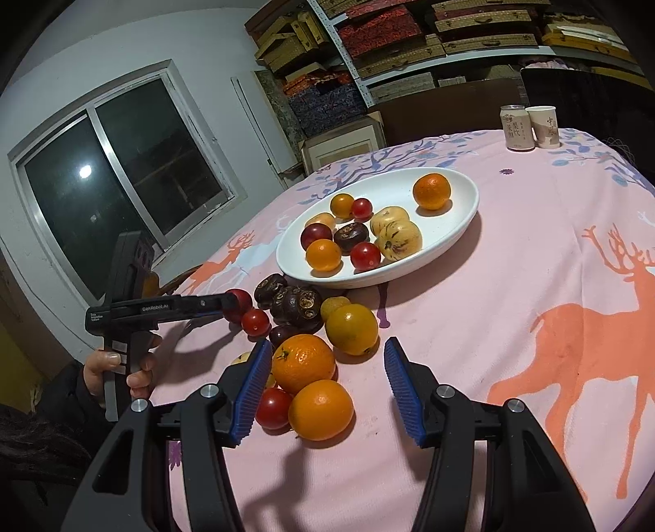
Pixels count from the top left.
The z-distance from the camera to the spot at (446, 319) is 17 centimeters.
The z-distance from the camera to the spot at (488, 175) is 31 centimeters.
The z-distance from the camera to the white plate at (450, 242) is 20 centimeters.
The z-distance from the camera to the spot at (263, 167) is 154 centimeters.
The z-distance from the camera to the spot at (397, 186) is 37 centimeters.
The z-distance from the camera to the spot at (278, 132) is 157 centimeters.
